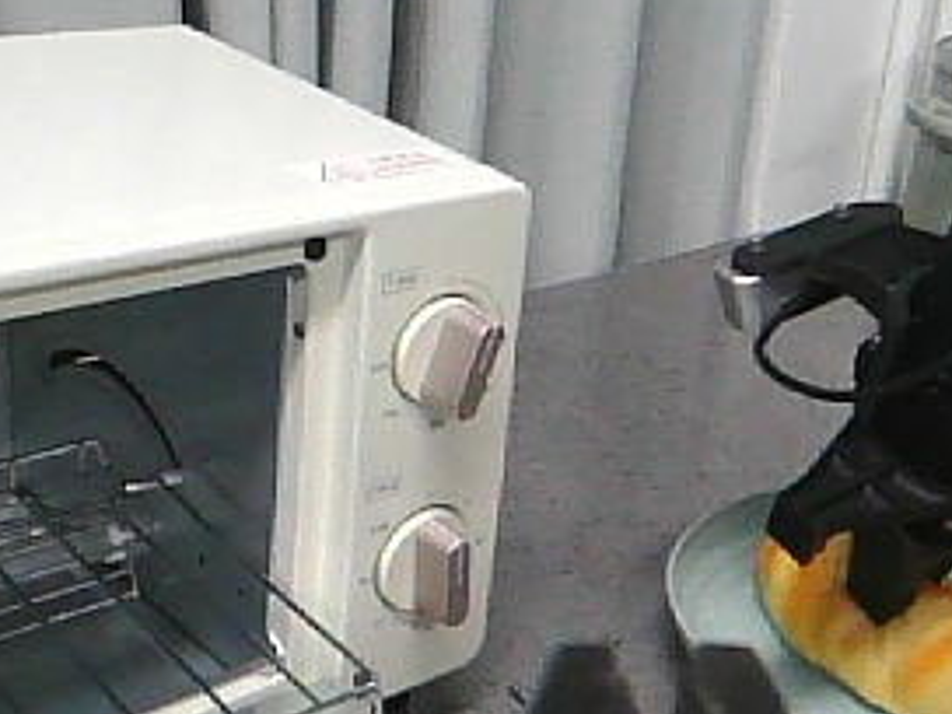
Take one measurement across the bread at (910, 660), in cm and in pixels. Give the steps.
Actual size ≈ 5.4 cm
Opposite edges: (885, 711), (950, 583)
Size in pixels = sqrt((950 - 885)^2 + (711 - 583)^2) = 144 px
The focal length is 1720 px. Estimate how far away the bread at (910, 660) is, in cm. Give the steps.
Distance = focal length * actual size / size in pixels = 1720 * 5.4 / 144 = 64.5 cm
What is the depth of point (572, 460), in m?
0.811
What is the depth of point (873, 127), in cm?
122.1
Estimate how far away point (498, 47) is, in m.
0.955
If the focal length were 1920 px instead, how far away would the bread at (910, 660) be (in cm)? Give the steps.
Distance = focal length * actual size / size in pixels = 1920 * 5.4 / 144 = 72.0 cm
